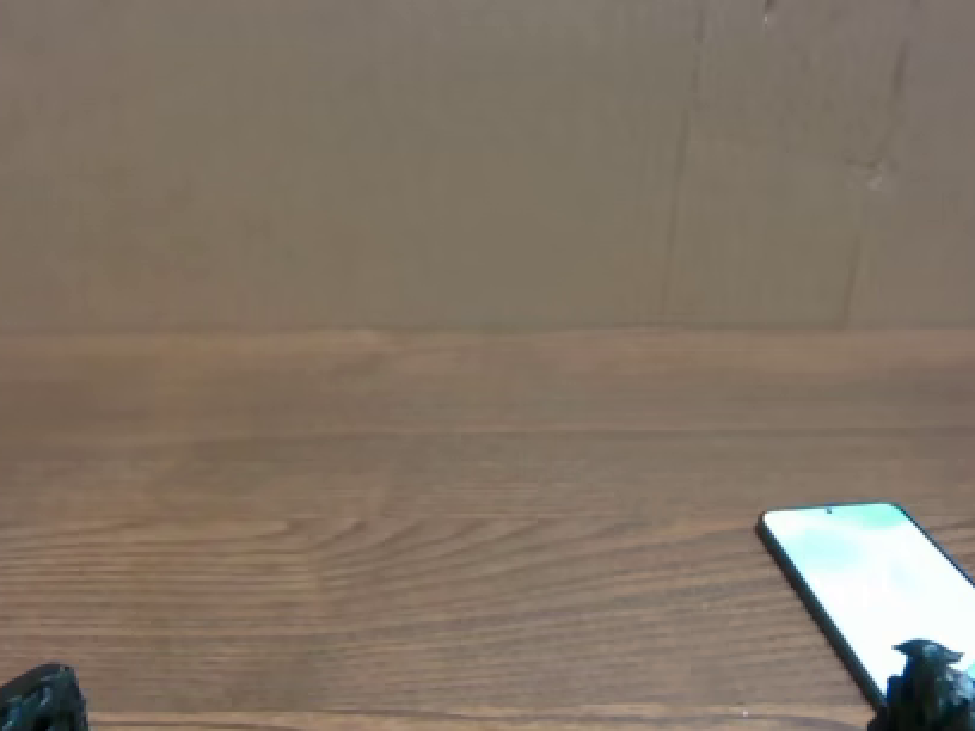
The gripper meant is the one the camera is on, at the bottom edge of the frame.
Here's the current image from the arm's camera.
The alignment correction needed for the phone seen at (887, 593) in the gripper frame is 0.19 m right and 0.14 m down.
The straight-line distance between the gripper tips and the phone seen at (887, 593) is 0.31 m.
